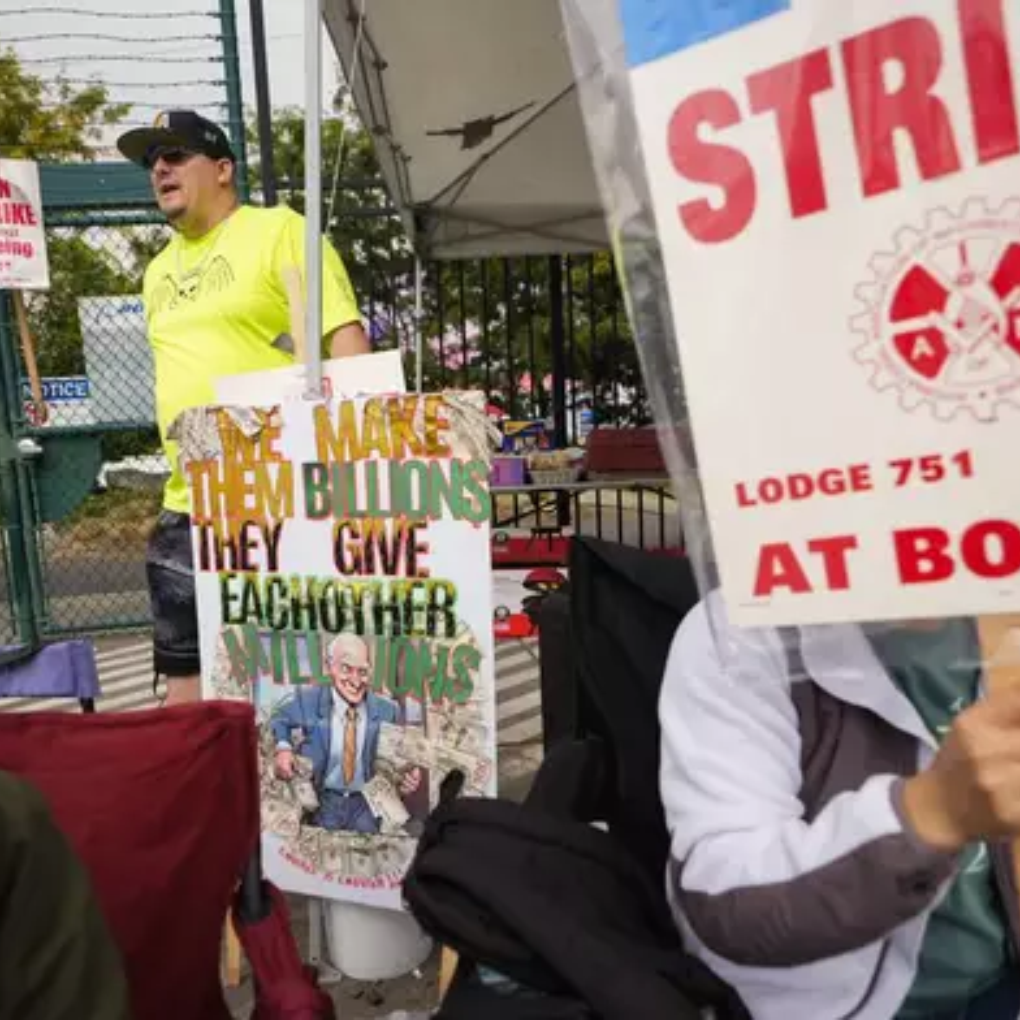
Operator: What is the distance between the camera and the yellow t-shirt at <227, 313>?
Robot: 264.1 cm
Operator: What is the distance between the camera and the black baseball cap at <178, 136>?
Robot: 270.2 cm
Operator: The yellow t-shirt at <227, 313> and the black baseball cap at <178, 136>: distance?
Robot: 43.8 cm
